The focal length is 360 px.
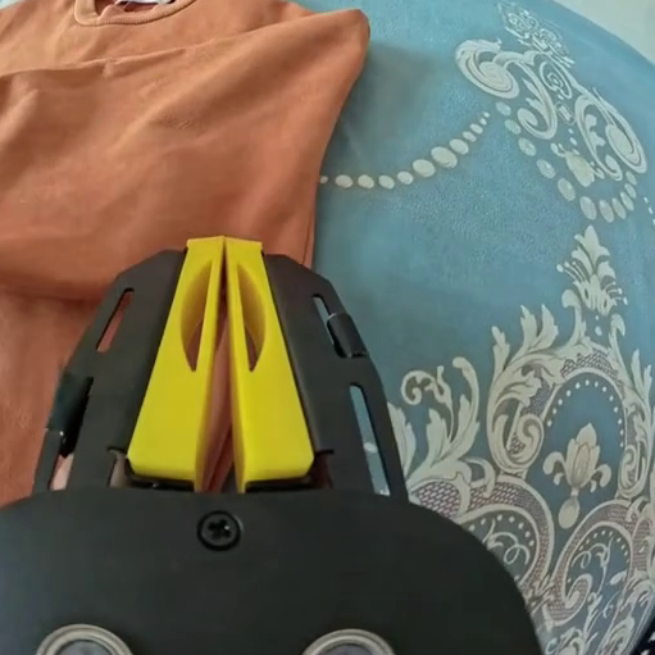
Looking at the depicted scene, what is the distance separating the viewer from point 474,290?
0.250 meters

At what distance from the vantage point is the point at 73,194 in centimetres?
21.2

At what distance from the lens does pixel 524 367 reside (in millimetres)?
239

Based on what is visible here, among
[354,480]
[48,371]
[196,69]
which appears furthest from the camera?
[196,69]

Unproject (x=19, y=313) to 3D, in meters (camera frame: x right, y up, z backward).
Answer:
(-0.210, 0.001, -0.188)

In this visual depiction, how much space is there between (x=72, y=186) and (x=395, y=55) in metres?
0.348

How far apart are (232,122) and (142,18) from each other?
24.7 cm

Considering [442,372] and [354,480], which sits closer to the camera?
[354,480]

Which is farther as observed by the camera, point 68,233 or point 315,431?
point 68,233

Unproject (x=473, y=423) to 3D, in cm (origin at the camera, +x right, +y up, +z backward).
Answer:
(9.5, -6.2, -22.5)

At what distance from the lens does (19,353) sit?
0.182m

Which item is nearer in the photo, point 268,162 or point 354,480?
point 354,480

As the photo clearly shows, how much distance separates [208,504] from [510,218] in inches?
11.81

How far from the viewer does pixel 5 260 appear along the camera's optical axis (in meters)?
0.178

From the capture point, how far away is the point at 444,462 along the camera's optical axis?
21.7cm

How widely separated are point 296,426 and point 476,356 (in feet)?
0.637

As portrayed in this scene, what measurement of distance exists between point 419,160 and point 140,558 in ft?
1.005

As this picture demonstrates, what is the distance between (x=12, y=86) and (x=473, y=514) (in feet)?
1.725

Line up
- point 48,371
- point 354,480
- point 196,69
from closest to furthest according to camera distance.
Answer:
1. point 354,480
2. point 48,371
3. point 196,69

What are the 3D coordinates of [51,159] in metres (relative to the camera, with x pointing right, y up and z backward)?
(-0.226, 0.136, -0.215)

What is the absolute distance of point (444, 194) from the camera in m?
0.271

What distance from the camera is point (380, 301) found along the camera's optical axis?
238 millimetres

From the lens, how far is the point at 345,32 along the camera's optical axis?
258mm
